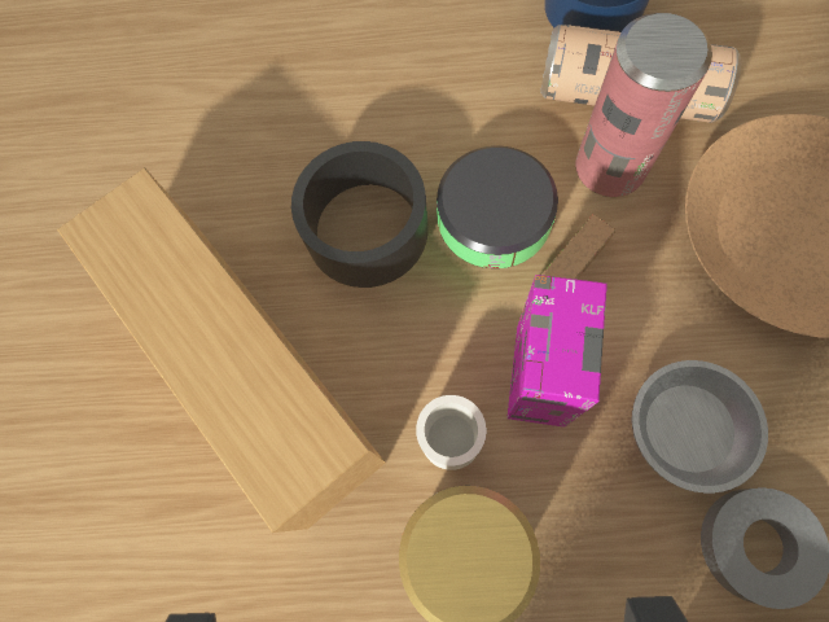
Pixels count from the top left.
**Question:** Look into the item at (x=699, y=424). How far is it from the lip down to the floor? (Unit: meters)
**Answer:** 0.017 metres.

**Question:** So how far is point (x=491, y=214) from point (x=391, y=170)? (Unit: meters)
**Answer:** 0.080 metres.

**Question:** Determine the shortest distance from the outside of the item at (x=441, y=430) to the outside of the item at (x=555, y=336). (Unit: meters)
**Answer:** 0.019 metres.

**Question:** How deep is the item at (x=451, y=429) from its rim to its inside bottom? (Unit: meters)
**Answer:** 0.047 metres.

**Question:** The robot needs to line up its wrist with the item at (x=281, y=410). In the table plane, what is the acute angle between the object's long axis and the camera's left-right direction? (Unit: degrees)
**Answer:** 50°.

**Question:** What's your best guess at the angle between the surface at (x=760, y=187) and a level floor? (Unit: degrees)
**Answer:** 0°.

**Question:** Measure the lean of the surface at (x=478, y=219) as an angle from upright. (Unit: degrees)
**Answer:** 90°.

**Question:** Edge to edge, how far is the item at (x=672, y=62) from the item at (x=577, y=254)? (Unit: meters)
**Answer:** 0.025 metres.

